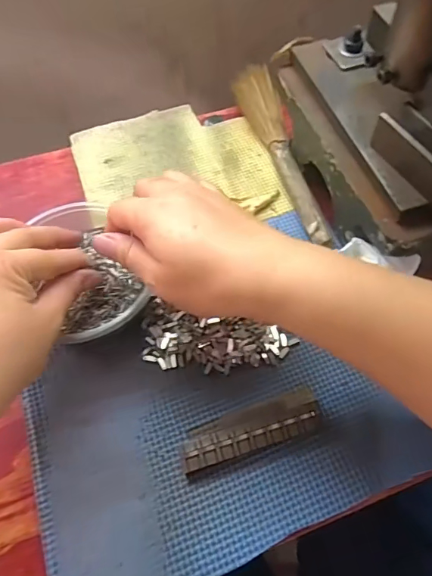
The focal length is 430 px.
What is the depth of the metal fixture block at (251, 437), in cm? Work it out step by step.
Edges: (181, 456), (319, 404)
Actual span ≈ 10.0 cm
Span in the image = √((319 - 181)² + (456 - 404)²) = 147 px
Depth = focal length · actual span / span in the image = 430 · 10.0 / 147 = 29.3 cm
